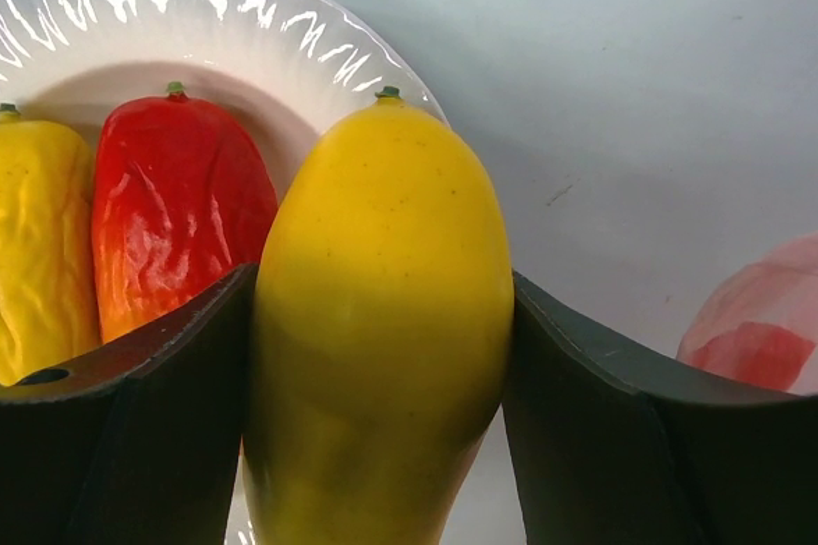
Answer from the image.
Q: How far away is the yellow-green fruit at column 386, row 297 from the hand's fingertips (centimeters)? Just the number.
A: 4.7
